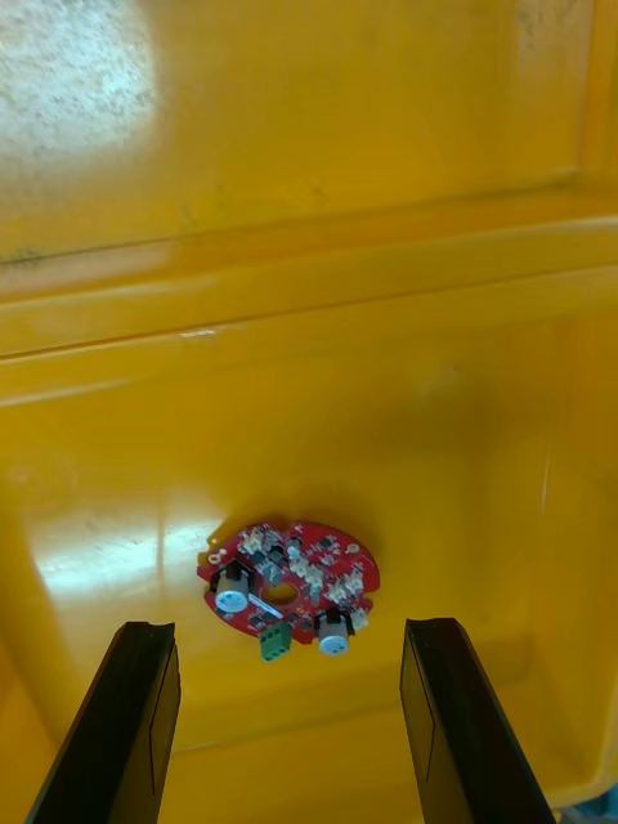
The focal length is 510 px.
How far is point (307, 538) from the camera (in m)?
0.246
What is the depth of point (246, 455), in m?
0.240
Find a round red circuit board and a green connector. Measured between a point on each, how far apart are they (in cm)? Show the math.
Round red circuit board: at (314, 571), depth ≈ 25.3 cm
Green connector: at (273, 641), depth ≈ 27.1 cm
Offset across the image ≈ 4.9 cm
Depth offset = 27.1 − 25.3 = 1.8 cm
Total distance = √(offset across the image² + depth offset²) = √(4.9² + 1.8²) = 5.2 cm
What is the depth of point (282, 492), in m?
0.250
